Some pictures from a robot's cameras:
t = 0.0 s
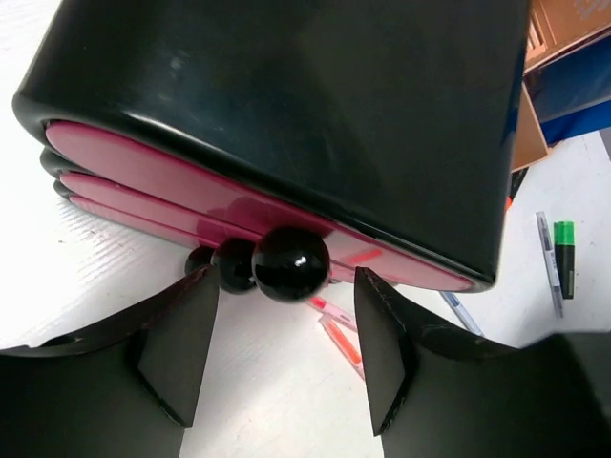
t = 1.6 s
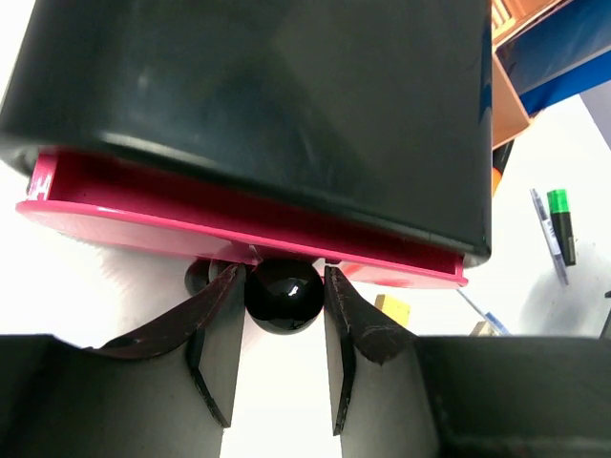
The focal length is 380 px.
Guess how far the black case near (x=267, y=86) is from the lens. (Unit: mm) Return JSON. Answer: {"result_mm": 116}
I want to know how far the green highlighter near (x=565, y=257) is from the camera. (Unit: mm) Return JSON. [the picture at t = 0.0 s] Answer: {"result_mm": 497}
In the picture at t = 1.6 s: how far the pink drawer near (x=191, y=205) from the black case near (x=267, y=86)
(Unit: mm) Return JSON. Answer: {"result_mm": 45}
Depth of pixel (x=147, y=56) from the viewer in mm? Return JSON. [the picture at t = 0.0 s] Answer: {"result_mm": 97}
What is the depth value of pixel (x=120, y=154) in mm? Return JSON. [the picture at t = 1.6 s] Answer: {"result_mm": 96}
